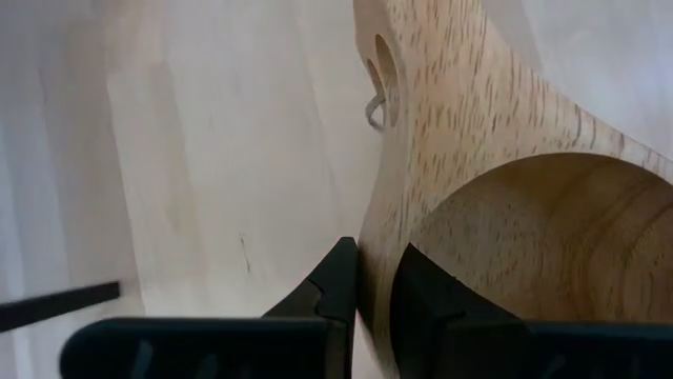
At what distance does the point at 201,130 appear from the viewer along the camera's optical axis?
0.22 metres

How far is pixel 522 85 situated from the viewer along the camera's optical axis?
0.08 metres

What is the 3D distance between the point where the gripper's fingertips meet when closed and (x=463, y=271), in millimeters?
38

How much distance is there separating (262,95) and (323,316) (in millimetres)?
189

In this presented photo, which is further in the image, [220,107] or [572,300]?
[220,107]

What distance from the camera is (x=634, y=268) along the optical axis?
10.6 cm

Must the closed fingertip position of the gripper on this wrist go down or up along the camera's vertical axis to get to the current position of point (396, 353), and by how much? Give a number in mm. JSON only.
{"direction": "down", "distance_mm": 20}

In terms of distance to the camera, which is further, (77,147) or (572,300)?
(77,147)

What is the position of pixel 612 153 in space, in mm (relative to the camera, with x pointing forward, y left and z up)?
(81, -66, 10)

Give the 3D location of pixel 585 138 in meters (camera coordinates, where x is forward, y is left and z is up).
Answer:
(0.081, -0.059, 0.013)

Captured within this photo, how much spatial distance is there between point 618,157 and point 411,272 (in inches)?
2.26

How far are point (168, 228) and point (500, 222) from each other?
0.644ft

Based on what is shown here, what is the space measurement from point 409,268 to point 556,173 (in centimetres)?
5.6

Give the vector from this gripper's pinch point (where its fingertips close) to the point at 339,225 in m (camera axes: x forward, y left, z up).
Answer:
(0.097, 0.010, -0.001)

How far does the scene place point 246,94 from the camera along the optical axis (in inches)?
8.75

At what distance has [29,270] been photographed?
23.1 centimetres

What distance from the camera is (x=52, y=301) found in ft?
0.74

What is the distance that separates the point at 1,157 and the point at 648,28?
428mm

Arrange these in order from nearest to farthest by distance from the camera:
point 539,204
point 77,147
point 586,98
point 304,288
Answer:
point 304,288 < point 539,204 < point 586,98 < point 77,147

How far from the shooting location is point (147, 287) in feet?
0.72

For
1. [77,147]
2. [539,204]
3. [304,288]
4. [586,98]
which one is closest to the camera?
[304,288]

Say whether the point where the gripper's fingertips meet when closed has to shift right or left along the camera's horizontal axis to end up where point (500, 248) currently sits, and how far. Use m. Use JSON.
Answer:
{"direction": "right", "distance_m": 0.048}

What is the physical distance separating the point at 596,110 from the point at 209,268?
0.25m

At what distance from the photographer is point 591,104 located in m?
0.20

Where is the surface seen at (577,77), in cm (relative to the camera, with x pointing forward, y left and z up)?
(19.7, -13.9, 6.8)

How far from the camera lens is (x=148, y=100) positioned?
0.759 ft

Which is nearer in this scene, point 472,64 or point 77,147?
point 472,64
